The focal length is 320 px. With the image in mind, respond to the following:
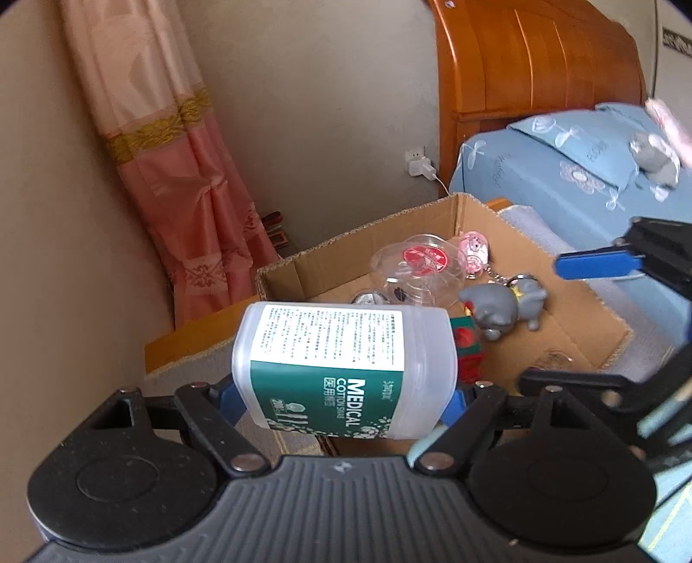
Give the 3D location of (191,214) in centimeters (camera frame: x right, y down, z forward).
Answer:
(-30.9, -15.3, 59.3)

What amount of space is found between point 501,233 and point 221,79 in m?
0.81

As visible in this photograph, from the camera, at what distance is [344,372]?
97 millimetres

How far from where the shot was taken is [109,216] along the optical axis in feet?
1.47

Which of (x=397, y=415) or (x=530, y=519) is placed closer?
(x=530, y=519)

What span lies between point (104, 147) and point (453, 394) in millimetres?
703

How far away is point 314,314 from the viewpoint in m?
0.11

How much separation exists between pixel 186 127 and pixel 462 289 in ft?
1.74

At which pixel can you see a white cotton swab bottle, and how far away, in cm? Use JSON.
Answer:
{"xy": [341, 367], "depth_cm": 9.7}

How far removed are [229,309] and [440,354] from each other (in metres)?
0.31

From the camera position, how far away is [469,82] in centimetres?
76.1

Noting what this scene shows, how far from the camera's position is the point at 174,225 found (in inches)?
23.51

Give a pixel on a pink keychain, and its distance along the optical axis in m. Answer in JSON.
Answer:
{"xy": [473, 256], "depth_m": 0.316}

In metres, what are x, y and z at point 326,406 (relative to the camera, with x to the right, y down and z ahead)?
(-0.006, 0.040, 0.104)

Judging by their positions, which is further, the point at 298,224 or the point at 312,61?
the point at 298,224

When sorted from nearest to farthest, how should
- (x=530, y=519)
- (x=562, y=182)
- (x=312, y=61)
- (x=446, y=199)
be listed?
1. (x=530, y=519)
2. (x=446, y=199)
3. (x=562, y=182)
4. (x=312, y=61)

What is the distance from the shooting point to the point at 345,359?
98 millimetres

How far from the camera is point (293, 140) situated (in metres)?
0.89

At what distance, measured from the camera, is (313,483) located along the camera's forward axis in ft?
0.17
